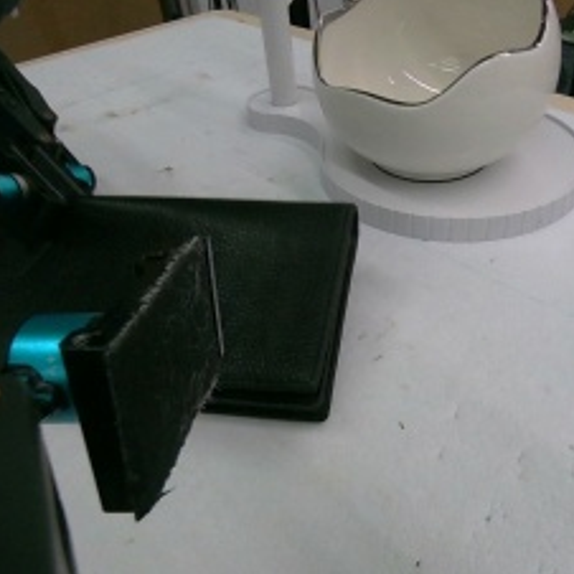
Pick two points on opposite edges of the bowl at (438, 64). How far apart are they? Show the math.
True span ≈ 12.3 cm
Edges: (316, 87), (554, 87)
Span in the image = 554 − 316 = 238 px
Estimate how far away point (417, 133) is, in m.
0.27
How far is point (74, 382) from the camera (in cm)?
7.0
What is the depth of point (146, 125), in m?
0.42
